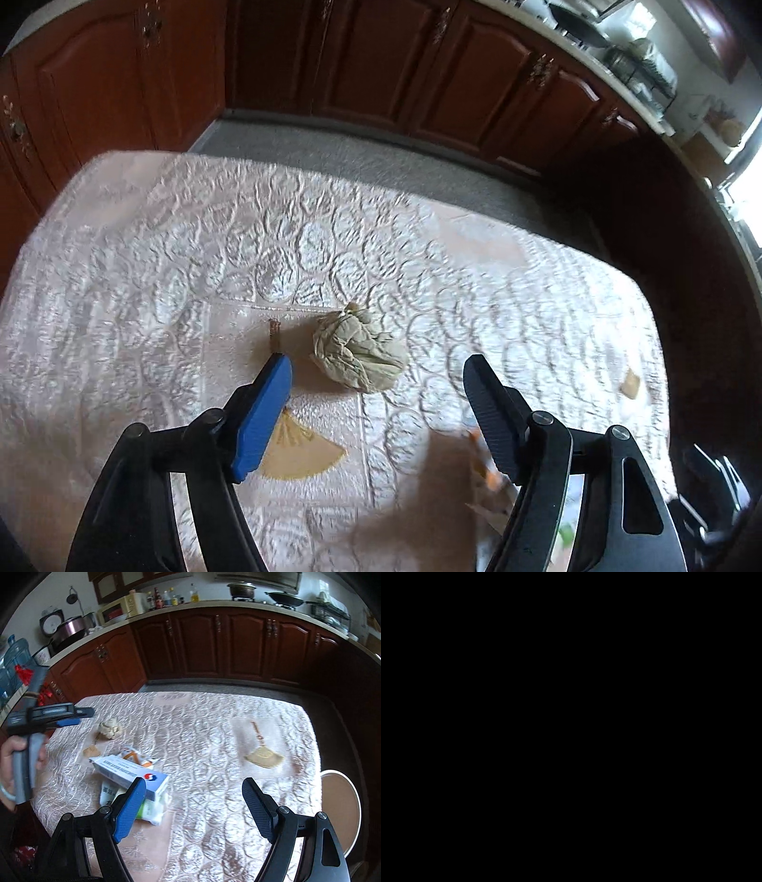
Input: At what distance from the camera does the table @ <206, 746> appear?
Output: 26.4 centimeters
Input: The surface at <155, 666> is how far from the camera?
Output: 128.8 centimeters
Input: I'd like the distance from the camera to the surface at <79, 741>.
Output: 33.0 centimeters
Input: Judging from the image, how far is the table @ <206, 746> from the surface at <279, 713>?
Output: 18.9 centimeters
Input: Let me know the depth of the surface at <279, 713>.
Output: 28.8 centimeters
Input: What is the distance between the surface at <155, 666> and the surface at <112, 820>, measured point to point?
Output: 148.3 centimeters
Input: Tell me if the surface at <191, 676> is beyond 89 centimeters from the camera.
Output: yes
